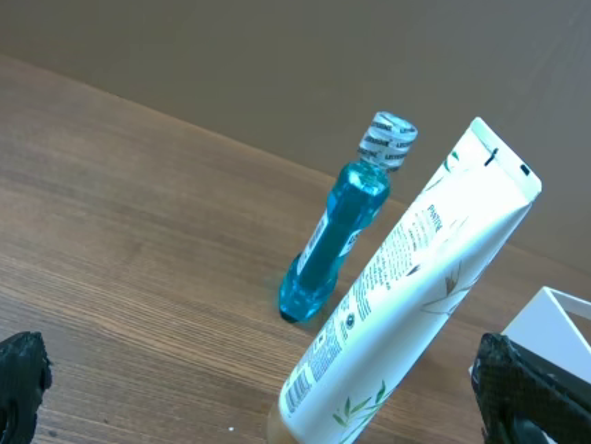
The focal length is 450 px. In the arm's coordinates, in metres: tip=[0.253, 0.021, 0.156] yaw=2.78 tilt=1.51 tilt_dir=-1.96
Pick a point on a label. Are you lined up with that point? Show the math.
Label: at (323, 222)
Where the gripper would land if lowered vertically: below the picture
Gap right in the picture ≈ 0.081 m
Gap up in the picture ≈ 0.212 m
Picture right, in the arm's axes = (cos(yaw), sin(yaw)) = (cos(2.78), sin(2.78)) = (-0.935, 0.354)
Picture up, in the arm's axes = (-sin(yaw), cos(yaw)) = (-0.354, -0.935)
Move = gap right · picture right + gap up · picture up = 0.081 · (-0.935, 0.354) + 0.212 · (-0.354, -0.935) = (-0.151, -0.170) m
Goal = tip + move = (0.253, 0.021) + (-0.151, -0.170) = (0.102, -0.149) m
Distance to move = √((-0.151)² + (-0.170)²) = 0.227 m
Lined up (within 0.02 m)? 0.227 ≥ 0.02, so no
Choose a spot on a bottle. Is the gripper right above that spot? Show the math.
Bottle: at (360, 191)
Where the gripper would land if lowered vertically: below the picture
Gap right in the picture ≈ 0.090 m
Gap up in the picture ≈ 0.199 m
Picture right, in the arm's axes = (cos(yaw), sin(yaw)) = (cos(2.78), sin(2.78)) = (-0.935, 0.354)
Picture up, in the arm's axes = (-sin(yaw), cos(yaw)) = (-0.354, -0.935)
Move = gap right · picture right + gap up · picture up = 0.090 · (-0.935, 0.354) + 0.199 · (-0.354, -0.935) = (-0.155, -0.154) m
Goal = tip + move = (0.253, 0.021) + (-0.155, -0.154) = (0.098, -0.133) m
Distance to move = √((-0.155)² + (-0.154)²) = 0.218 m
Lined up (within 0.02 m)? 0.218 ≥ 0.02, so no
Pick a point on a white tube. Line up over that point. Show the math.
White tube: at (461, 219)
Where the gripper would land if lowered vertically: below the picture
Gap right in the picture ≈ 0.080 m
Gap up in the picture ≈ 0.080 m
Picture right, in the arm's axes = (cos(yaw), sin(yaw)) = (cos(2.78), sin(2.78)) = (-0.935, 0.354)
Picture up, in the arm's axes = (-sin(yaw), cos(yaw)) = (-0.354, -0.935)
Move = gap right · picture right + gap up · picture up = 0.080 · (-0.935, 0.354) + 0.080 · (-0.354, -0.935) = (-0.103, -0.046) m
Goal = tip + move = (0.253, 0.021) + (-0.103, -0.046) = (0.150, -0.025) m
Distance to move = √((-0.103)² + (-0.046)²) = 0.113 m
Lined up already (within 0.02 m)? 0.113 ≥ 0.02, so no
